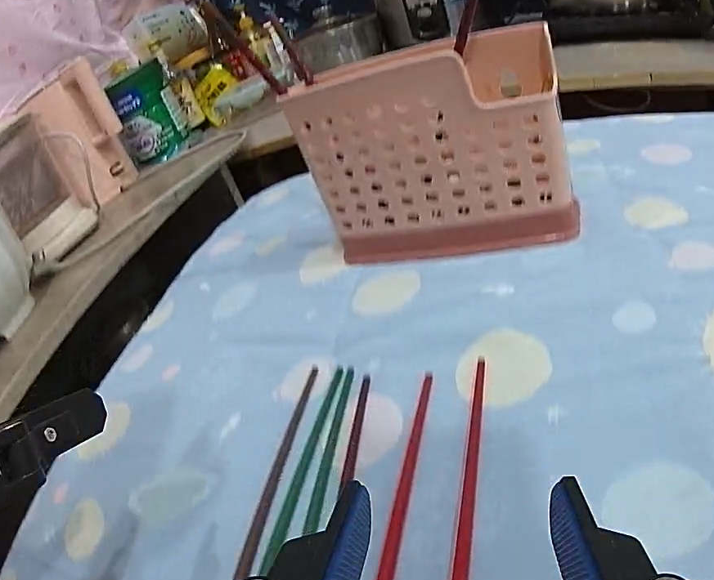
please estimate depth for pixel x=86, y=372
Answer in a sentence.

The estimated depth of pixel x=86, y=372 from the camera is 0.659 m.

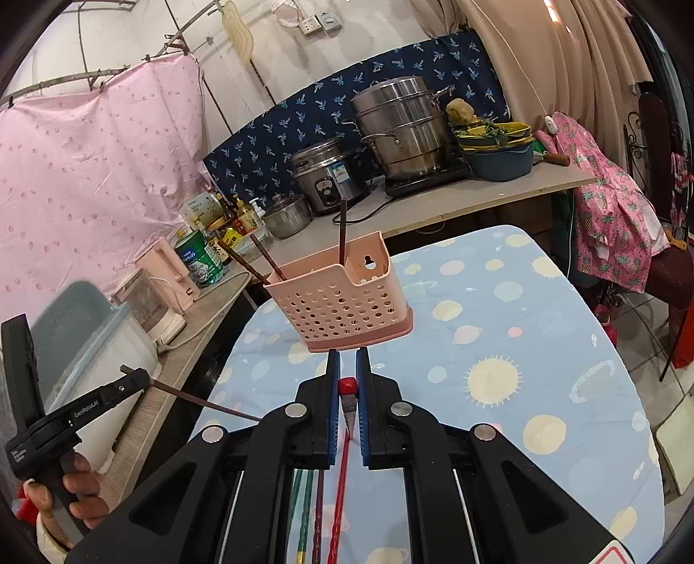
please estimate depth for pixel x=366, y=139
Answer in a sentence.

The estimated depth of pixel x=366, y=139 from the camera is 0.755 m.

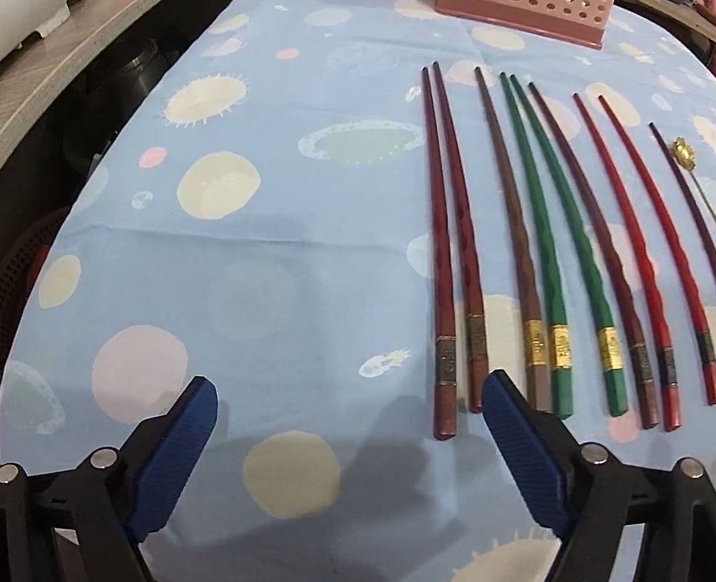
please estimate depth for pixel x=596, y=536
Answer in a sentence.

The estimated depth of pixel x=596, y=536 from the camera is 0.047 m.

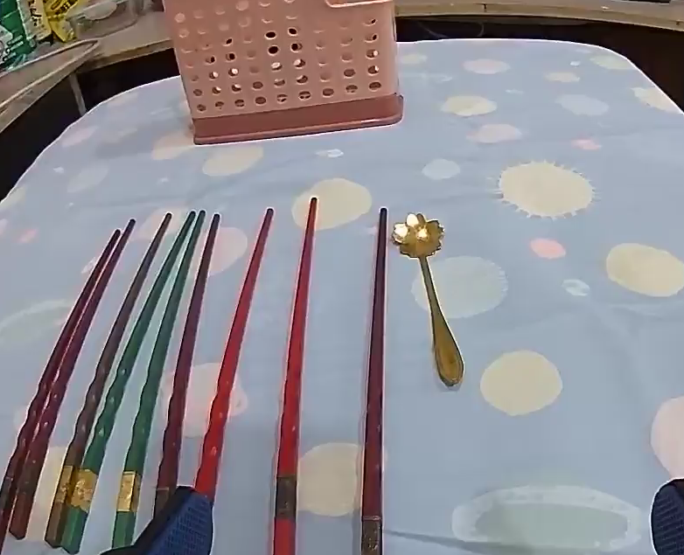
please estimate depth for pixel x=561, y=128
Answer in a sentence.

The estimated depth of pixel x=561, y=128 from the camera is 0.395 m.

